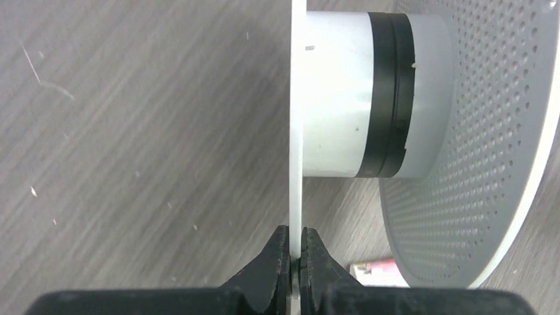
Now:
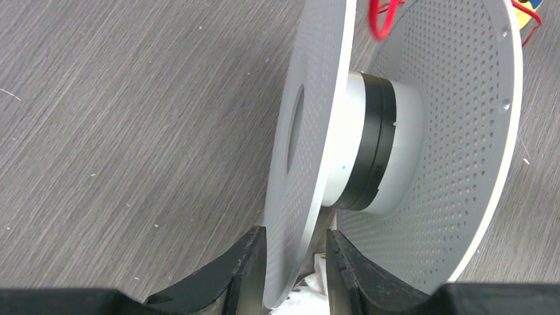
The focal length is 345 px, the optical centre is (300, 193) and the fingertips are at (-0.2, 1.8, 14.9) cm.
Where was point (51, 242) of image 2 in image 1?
[93, 238]
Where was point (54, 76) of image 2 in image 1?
[107, 77]
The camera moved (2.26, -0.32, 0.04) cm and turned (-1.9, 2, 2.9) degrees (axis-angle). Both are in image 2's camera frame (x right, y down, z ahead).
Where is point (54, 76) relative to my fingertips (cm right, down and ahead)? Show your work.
Match in image 1: (107, 77)
Lens distortion: small
With the camera's turn undone = (107, 77) rotated by (1.9, -2, -2.9) degrees = (82, 72)
Disparity in x = 82 - 54 = 28 px
Pixels from centre = 82 - 300 = -218 px
Depth = (focal length × move right - pixels from centre × move ahead) / disparity = (345 × 2.26 - (-218) × 0.04) / 28 = (779.7 - (-8.72)) / 28 = 788.42 / 28 = 28.2 cm
Right of the camera ≈ -20.3 cm
Down from the camera ≈ -9.6 cm
Offset = (right, down, depth) - fingertips = (-20.3, -9.6, 28.2) - (-0.2, 1.8, 14.9) = (-20.1, -11.4, 13.3) cm
If I closed now, would that point be between the fingertips? no
